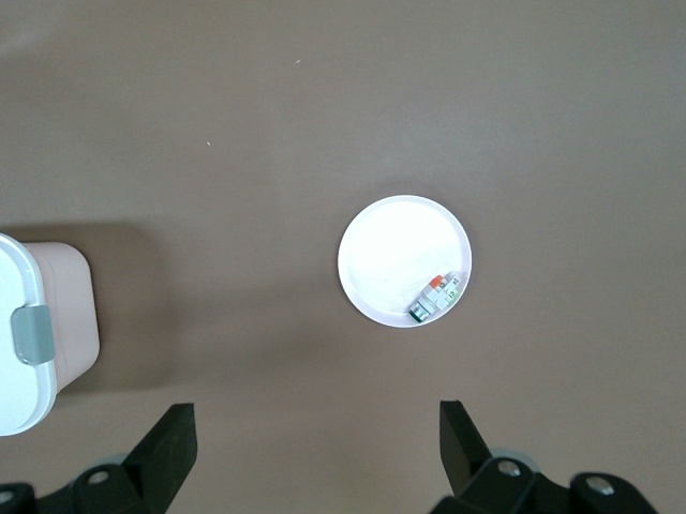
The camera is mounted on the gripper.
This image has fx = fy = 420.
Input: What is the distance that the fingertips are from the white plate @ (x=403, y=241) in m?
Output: 0.442 meters.
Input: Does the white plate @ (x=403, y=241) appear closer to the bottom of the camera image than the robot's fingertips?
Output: No.
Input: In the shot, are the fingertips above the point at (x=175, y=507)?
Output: Yes.
